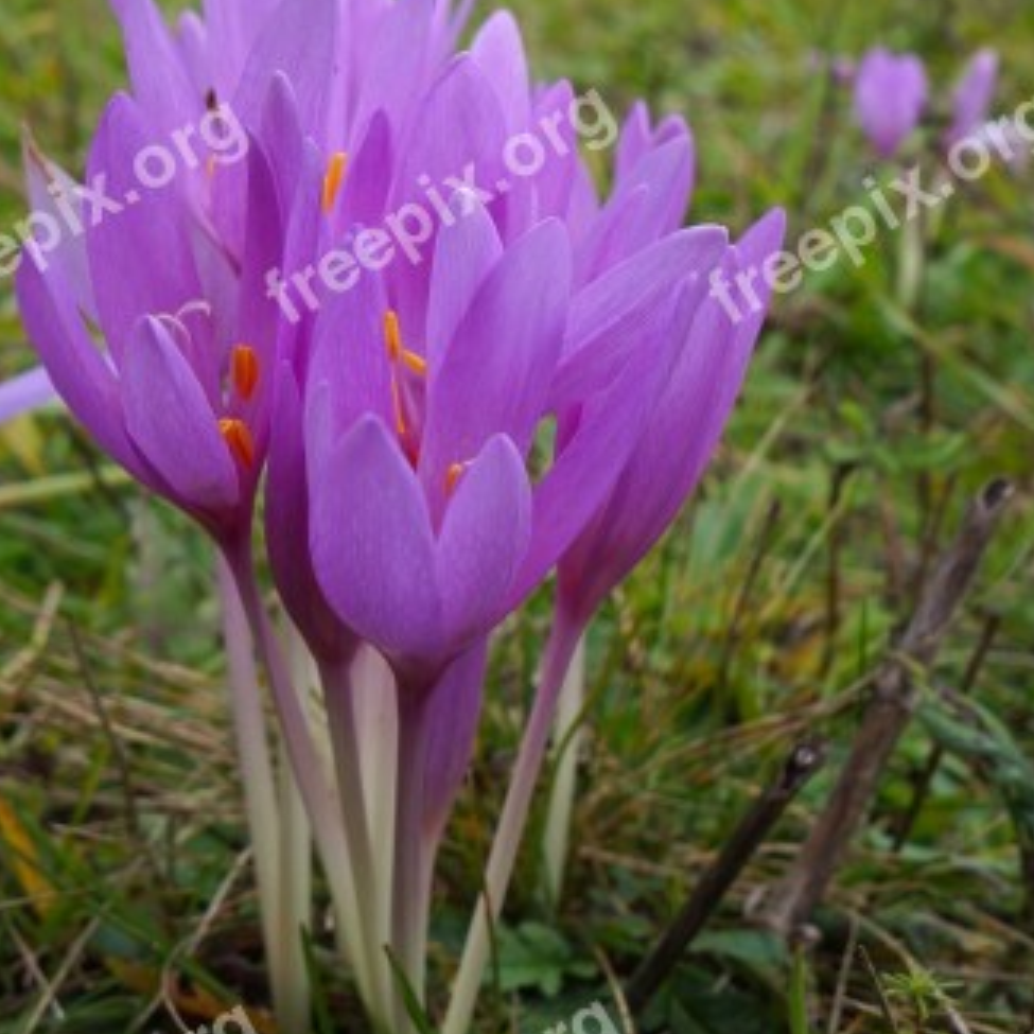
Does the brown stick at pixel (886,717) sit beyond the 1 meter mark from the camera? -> no
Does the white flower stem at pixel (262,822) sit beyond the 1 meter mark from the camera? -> no
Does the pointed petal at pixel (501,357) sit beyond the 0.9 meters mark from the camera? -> no
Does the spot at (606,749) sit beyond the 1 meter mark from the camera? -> no
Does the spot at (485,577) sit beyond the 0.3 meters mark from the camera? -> yes
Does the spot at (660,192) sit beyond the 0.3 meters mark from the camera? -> yes
